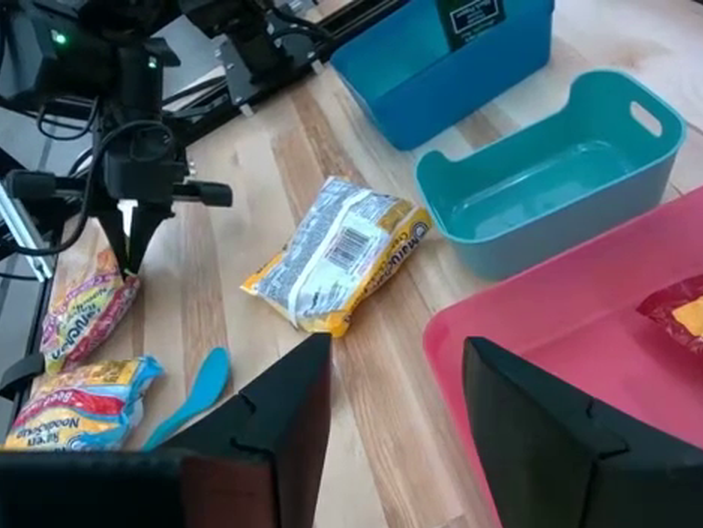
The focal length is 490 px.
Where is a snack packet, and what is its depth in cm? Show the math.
Position in the image: (361, 230)
Opposite edges: (286, 317), (386, 195)
Size in the image = √((386 − 286)² + (317 − 195)²) = 158 px
Physical size ≈ 12.1 cm
Distance = focal length × physical size ÷ size in the image = 490 × 12.1 ÷ 158 = 37.5 cm
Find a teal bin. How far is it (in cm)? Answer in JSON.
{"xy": [565, 179], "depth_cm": 36.2}
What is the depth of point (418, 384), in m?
0.322
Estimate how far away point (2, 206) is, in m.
0.601
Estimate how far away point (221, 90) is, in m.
0.667
